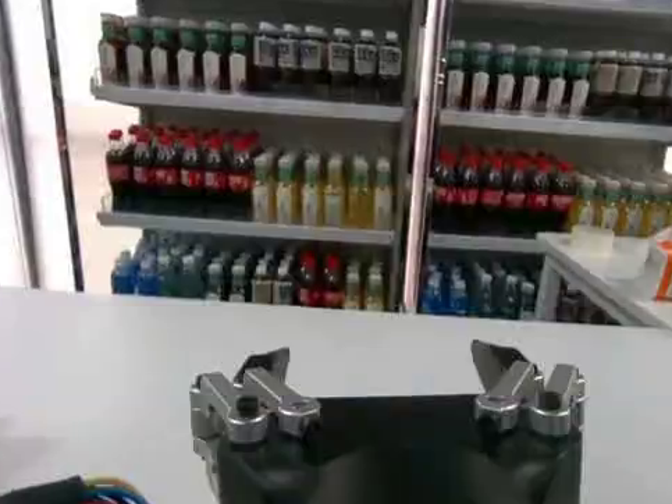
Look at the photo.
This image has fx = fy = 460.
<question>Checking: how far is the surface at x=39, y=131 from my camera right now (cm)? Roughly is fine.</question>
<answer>199 cm.</answer>
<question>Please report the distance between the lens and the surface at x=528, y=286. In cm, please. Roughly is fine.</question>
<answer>139 cm.</answer>
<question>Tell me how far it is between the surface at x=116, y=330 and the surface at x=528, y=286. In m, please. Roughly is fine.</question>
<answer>1.19 m.</answer>
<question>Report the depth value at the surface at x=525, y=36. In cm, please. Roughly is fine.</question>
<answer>149 cm.</answer>
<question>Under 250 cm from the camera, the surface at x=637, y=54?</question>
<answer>Yes.</answer>
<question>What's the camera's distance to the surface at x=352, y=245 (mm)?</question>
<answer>1556 mm.</answer>
